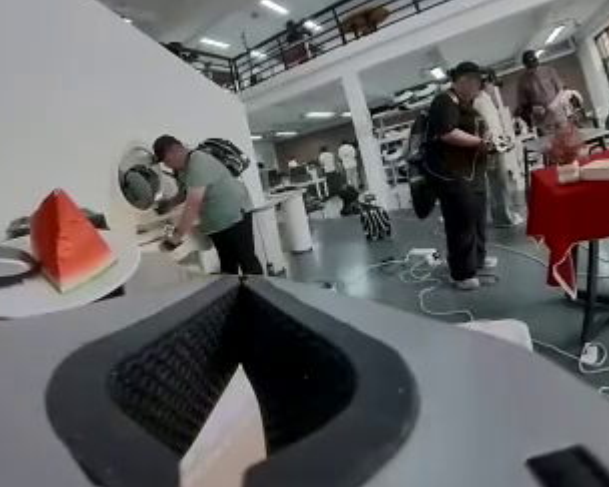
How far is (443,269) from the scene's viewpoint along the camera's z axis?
8.034 feet

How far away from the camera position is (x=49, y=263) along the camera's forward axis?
178mm

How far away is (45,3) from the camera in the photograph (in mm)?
1346

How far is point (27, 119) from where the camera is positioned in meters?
1.472

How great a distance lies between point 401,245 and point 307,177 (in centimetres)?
542.4

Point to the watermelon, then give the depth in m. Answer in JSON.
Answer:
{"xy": [71, 237], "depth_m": 0.185}

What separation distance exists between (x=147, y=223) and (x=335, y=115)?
20.614 ft

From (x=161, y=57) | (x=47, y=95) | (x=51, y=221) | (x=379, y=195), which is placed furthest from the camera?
(x=379, y=195)

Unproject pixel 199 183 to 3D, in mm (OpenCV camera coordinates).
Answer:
(-806, -432, 2222)

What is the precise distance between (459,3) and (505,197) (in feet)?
8.879

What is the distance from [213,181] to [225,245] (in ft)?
1.750

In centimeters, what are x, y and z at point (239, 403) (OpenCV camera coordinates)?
(-11.8, 33.2, 62.7)

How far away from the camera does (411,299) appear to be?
216.5 cm

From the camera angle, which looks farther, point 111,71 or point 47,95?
point 111,71

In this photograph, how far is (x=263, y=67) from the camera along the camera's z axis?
557.5 centimetres

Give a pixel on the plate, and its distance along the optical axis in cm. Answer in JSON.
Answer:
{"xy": [41, 287], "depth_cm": 17.6}

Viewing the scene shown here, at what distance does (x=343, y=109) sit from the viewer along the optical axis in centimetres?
706.2

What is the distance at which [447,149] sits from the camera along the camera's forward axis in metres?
1.922

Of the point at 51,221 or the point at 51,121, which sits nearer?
the point at 51,221
